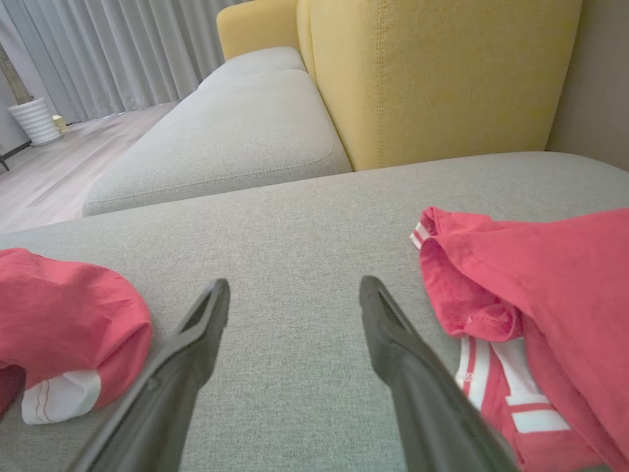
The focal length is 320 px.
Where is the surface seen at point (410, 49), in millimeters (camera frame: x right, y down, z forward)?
(130, -253, 466)

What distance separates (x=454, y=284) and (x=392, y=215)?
0.124 metres

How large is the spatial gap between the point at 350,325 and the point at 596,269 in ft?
0.479

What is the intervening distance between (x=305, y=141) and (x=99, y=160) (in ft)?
6.577

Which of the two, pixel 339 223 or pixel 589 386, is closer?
pixel 589 386

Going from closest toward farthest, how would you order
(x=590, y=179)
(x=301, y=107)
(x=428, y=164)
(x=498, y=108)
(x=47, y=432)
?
1. (x=47, y=432)
2. (x=590, y=179)
3. (x=428, y=164)
4. (x=498, y=108)
5. (x=301, y=107)

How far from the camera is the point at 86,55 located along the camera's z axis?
10.502 feet

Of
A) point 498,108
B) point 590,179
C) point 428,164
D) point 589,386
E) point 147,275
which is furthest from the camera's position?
point 498,108

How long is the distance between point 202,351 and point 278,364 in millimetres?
134

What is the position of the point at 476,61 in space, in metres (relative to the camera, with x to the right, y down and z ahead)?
(0.222, -0.239, 0.473)

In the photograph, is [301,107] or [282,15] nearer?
[301,107]

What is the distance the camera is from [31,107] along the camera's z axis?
2.685 metres

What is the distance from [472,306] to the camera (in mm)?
201

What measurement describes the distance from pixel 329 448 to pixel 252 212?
0.860ft

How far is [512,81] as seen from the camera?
0.491 metres

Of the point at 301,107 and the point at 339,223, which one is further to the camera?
the point at 301,107

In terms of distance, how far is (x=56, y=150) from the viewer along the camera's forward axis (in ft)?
8.409

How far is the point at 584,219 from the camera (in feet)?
0.752

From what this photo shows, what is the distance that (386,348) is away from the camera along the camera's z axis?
80 millimetres

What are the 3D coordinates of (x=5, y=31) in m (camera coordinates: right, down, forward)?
(-2.901, -1.947, 2.827)

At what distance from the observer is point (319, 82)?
3.796 feet

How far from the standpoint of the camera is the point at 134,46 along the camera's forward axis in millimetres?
3204

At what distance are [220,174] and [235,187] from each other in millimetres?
36
